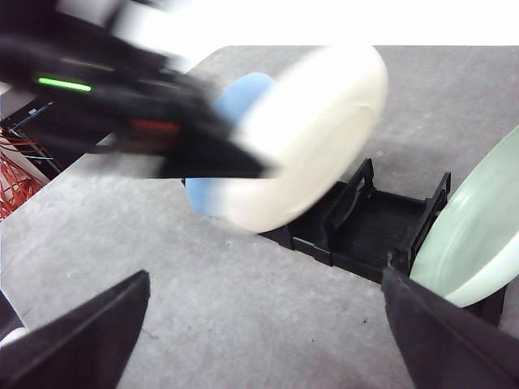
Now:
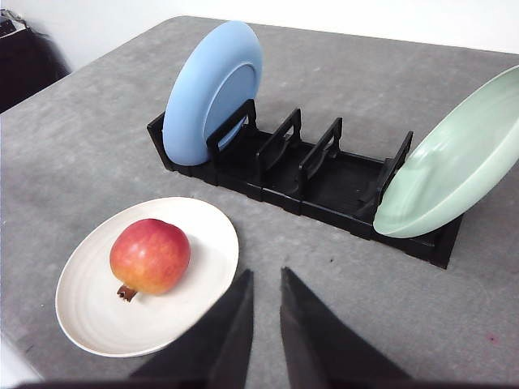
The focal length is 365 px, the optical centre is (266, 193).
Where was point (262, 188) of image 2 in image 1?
[292, 236]
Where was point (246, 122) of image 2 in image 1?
hidden
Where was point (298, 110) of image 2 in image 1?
hidden
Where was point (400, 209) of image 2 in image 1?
[437, 265]
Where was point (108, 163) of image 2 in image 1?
[155, 211]
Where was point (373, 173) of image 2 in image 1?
[413, 213]
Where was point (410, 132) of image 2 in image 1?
[447, 173]
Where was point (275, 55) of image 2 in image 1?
hidden
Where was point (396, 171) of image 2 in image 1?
[436, 214]
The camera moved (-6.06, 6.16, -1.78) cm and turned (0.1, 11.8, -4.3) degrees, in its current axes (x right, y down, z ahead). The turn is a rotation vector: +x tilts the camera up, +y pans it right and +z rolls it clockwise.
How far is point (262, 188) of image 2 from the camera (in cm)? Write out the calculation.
In image 1: (292, 236)
Lens distortion: small
Without the rotation = (292, 236) rotated by (-0.1, -11.8, 4.3) degrees = (213, 236)
Disparity in x = 213 - 262 = -49 px
Pixels from centre = 213 - 266 = -53 px
Depth = (focal length × move right - pixels from centre × move ahead) / disparity = (365 × (-6.06) - (-53) × (-1.78)) / (-49) = (-2211.9 - 94.34) / (-49) = -2306.24 / (-49) = 47.1 cm
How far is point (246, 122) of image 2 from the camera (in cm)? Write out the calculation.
In image 1: hidden, so can't triangulate
Estimated depth ≈ 55.4 cm
